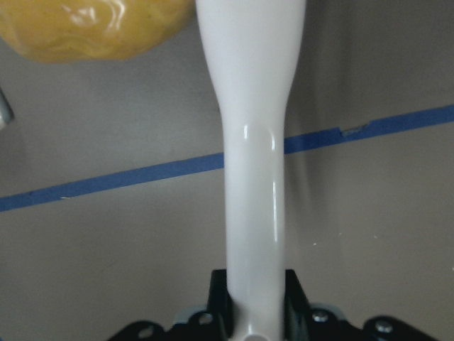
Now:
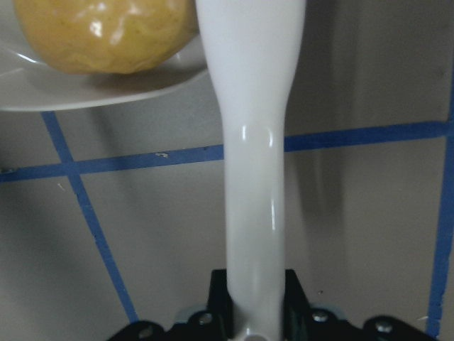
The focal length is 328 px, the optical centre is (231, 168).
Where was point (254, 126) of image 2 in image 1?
moved
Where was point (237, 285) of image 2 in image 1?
moved
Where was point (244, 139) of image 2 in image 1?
moved
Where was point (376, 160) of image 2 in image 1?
[188, 191]
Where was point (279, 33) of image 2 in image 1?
moved
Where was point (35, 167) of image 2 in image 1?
out of view
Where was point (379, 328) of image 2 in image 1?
on the gripper
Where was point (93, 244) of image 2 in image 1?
out of view
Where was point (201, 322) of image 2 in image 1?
on the gripper
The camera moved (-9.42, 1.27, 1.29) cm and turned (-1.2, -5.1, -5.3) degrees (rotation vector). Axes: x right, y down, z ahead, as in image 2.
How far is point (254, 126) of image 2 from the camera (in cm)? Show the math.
In image 1: it moved, so can't triangulate
Depth ≈ 12.2 cm
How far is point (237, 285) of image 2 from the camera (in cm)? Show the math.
In image 1: it moved, so can't triangulate
Depth ≈ 13.1 cm
